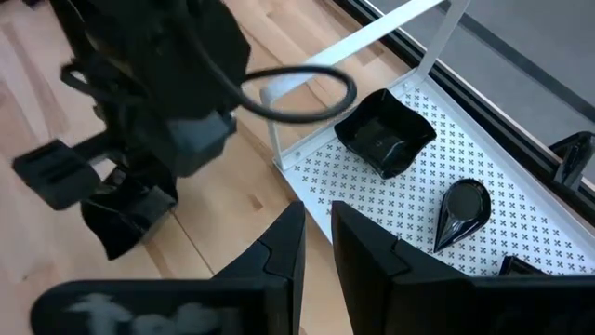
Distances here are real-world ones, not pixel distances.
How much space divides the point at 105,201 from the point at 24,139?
8.58 inches

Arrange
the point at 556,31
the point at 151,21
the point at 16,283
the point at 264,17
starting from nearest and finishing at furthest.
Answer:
the point at 151,21 < the point at 16,283 < the point at 264,17 < the point at 556,31

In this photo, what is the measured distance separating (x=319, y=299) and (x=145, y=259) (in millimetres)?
193

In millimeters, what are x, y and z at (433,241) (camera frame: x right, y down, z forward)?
(150, 82, 328)

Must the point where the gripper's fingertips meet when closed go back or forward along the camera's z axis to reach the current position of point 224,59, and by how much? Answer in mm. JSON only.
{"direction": "forward", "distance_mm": 55}

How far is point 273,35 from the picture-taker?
43.9 cm

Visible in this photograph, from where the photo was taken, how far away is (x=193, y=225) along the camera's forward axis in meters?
0.34

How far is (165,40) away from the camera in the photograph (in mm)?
139

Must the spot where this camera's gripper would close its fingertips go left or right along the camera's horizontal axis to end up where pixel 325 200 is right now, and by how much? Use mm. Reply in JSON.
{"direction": "right", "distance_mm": 24}

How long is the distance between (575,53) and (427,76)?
5.490ft

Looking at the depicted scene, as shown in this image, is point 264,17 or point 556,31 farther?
point 556,31

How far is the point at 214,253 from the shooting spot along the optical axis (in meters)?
0.33

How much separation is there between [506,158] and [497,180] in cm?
3.0

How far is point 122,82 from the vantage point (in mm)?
201

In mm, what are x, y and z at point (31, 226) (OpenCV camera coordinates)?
(-305, 70, 346)

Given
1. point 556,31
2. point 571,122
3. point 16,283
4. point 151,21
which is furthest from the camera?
point 556,31

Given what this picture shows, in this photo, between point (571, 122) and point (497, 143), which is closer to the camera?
point (497, 143)

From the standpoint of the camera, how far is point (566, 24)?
153.6 cm

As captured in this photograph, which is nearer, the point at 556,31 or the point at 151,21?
the point at 151,21

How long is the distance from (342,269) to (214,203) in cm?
28.3

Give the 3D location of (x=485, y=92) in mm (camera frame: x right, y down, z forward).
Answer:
(878, -340, 1390)

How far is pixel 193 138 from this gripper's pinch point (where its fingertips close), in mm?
134

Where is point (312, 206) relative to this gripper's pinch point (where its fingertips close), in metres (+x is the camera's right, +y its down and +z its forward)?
(0.009, 0.026, 0.234)

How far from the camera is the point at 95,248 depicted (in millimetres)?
336

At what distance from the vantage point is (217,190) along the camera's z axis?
1.172 feet

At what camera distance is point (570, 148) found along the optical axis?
341 millimetres

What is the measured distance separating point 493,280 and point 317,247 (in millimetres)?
305
